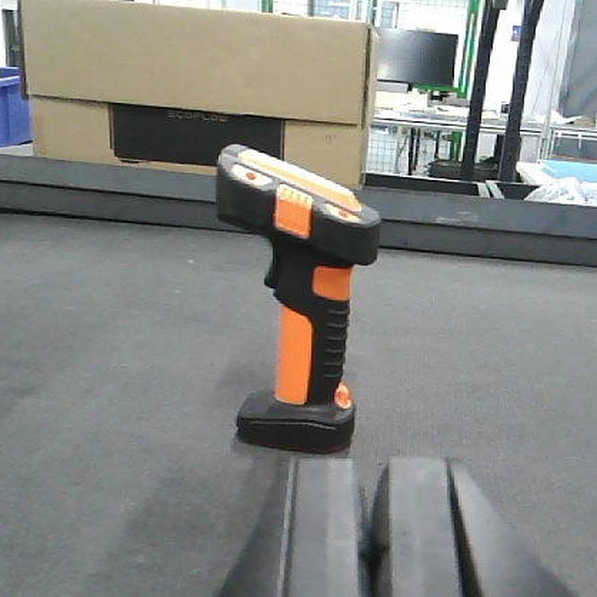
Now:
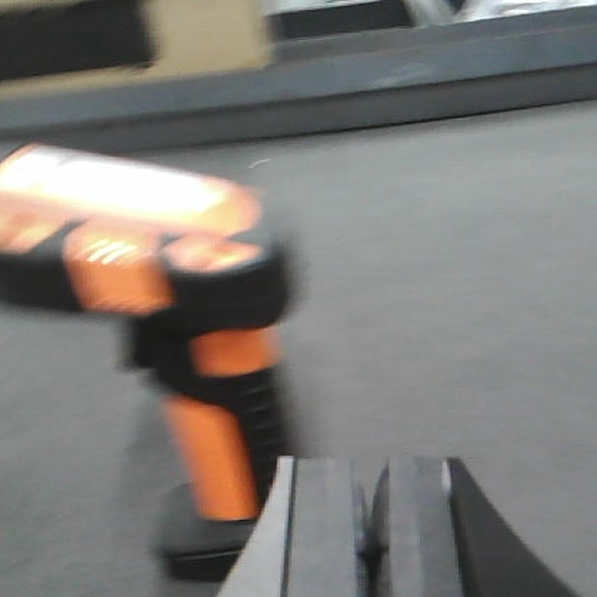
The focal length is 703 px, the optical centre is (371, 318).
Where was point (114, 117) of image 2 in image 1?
hidden
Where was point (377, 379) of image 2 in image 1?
[398, 381]
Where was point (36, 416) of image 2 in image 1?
[157, 352]
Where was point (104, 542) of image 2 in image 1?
[199, 416]
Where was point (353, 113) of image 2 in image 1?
[416, 237]
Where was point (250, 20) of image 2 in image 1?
[354, 157]
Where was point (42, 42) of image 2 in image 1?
[200, 138]
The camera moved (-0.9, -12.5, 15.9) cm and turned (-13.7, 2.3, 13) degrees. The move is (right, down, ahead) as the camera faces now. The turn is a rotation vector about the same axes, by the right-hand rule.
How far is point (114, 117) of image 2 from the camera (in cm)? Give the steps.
In image 1: hidden, so can't triangulate
Depth ~ 76.3 cm
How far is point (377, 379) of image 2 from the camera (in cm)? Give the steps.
In image 1: (398, 381)
Lens distortion: small
With the camera's turn undone = (398, 381) rotated by (13.7, -2.3, -13) degrees = (364, 209)
Parallax in y = 209 - 379 = -170 px
Pixels from centre = 209 - 318 = -109 px
Depth = (focal length * move down - pixels from centre * move ahead) / parallax = (703 * (-12.5) - (-109) * 15.9) / (-170) = (-8787.5 - (-1733.1)) / (-170) = -7054.4 / (-170) = 41.5 cm
